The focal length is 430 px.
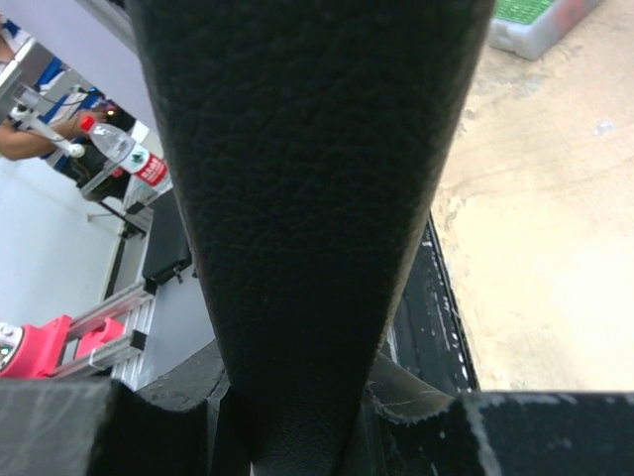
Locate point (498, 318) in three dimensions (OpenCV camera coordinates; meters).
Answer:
(0.161, 0.072, 0.386)

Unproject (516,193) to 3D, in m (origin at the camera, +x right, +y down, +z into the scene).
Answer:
(0.200, -0.044, 0.439)

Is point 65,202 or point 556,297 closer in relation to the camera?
point 556,297

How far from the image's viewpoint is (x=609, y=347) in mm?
325

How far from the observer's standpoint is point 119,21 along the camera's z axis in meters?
0.662

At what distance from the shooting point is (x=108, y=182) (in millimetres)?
1590

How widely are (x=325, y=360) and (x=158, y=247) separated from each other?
780mm

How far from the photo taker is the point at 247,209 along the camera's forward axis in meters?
0.058

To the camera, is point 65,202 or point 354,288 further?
point 65,202

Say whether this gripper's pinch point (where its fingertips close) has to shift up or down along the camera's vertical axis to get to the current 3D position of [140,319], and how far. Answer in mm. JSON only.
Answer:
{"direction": "down", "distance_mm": 119}

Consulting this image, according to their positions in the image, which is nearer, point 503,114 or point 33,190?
point 503,114

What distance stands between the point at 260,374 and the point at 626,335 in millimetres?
343

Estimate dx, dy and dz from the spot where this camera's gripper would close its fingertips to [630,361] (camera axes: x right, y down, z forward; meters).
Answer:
(0.233, 0.060, 0.166)

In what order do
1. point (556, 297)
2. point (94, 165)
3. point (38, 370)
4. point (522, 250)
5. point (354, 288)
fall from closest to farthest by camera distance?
point (354, 288) < point (556, 297) < point (522, 250) < point (38, 370) < point (94, 165)

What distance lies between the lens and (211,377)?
0.088 metres

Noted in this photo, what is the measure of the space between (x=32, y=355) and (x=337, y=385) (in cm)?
95.0

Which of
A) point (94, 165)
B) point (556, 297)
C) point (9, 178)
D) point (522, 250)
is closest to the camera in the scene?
point (556, 297)

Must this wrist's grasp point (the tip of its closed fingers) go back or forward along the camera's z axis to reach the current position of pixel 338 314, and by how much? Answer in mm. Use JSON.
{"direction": "back", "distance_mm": 77}

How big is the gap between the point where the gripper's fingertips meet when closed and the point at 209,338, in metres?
0.471

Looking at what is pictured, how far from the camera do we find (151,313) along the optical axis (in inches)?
29.29

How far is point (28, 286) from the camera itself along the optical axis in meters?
2.361

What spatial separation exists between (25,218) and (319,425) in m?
3.016

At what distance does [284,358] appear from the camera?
78mm

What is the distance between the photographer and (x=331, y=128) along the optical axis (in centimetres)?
5.0

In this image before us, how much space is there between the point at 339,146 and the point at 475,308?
0.388m

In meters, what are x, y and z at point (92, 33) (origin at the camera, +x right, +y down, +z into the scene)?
(-0.407, -0.371, 0.761)

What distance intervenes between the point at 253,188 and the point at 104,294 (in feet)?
10.271
